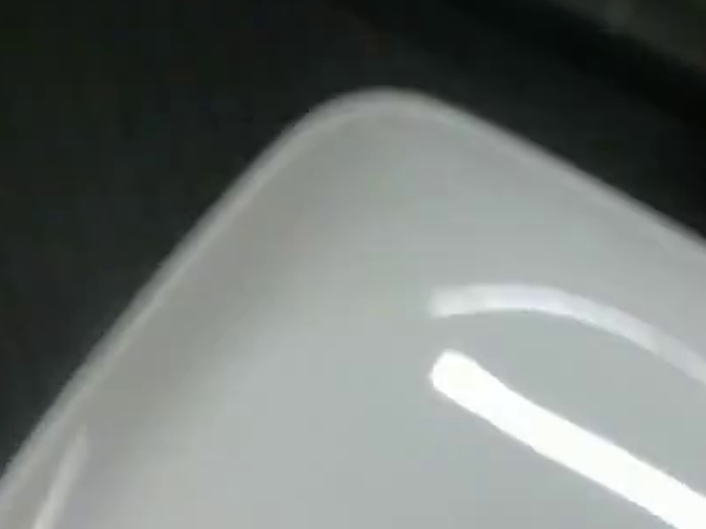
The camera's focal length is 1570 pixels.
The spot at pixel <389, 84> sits 43.7 cm from the camera.
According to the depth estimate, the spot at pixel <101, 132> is 43.2 cm from the camera.
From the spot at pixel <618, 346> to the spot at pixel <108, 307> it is 13.5 cm.
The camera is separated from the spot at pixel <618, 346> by 41.6 cm.
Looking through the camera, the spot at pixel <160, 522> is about 40.3 cm away.
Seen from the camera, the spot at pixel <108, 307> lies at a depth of 41.9 cm.
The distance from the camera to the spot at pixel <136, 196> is 42.8 cm.
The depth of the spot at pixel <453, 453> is 40.8 cm.
